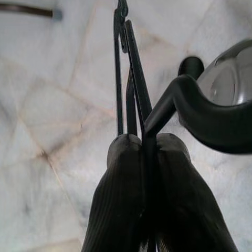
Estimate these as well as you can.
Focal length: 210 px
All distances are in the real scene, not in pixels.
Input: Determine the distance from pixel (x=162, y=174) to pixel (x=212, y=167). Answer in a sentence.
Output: The Euclidean distance from pixel (x=162, y=174) to pixel (x=212, y=167) measures 612 millimeters.
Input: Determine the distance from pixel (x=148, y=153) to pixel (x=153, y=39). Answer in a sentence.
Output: The Euclidean distance from pixel (x=148, y=153) to pixel (x=153, y=39) measures 557 millimeters.
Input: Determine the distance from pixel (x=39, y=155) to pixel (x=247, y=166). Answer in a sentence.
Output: The Euclidean distance from pixel (x=39, y=155) to pixel (x=247, y=166) measures 635 millimeters.
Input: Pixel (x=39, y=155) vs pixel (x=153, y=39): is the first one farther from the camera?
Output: Yes
